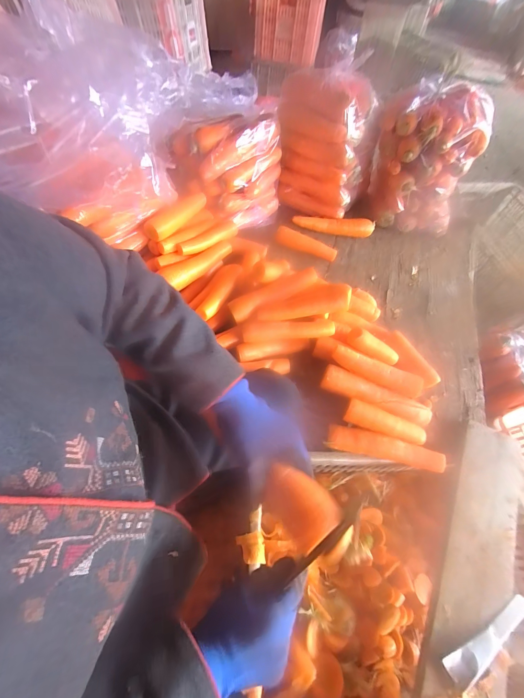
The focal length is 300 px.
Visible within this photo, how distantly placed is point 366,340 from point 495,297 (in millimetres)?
715

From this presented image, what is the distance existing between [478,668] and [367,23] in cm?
292.9

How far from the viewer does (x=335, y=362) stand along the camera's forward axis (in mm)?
591

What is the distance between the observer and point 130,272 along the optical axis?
1.032 feet

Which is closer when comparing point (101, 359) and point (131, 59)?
point (101, 359)

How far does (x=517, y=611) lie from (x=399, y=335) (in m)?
0.46

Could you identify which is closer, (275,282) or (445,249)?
(275,282)

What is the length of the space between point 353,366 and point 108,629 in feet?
1.64

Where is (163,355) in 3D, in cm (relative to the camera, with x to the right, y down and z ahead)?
(-10.5, 0.7, 31.7)

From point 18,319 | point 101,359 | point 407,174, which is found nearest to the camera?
point 18,319

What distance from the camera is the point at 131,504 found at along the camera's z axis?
0.729 feet

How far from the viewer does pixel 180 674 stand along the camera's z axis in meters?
0.25

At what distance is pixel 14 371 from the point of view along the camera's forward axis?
0.17 m

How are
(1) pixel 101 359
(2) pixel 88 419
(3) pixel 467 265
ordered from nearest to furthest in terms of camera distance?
(2) pixel 88 419 → (1) pixel 101 359 → (3) pixel 467 265

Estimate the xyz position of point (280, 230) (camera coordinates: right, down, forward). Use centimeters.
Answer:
(5.0, -32.2, 80.7)

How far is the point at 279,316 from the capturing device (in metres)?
0.61

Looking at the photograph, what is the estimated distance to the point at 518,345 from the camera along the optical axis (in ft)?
2.56

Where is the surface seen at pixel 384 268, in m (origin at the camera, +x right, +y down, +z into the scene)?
(0.332, -0.218, 0.808)

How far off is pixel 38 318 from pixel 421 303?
79.7 centimetres

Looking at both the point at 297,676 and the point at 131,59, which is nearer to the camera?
the point at 297,676

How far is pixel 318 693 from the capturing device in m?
0.40

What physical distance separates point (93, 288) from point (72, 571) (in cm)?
20.6

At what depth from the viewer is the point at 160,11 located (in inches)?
43.66
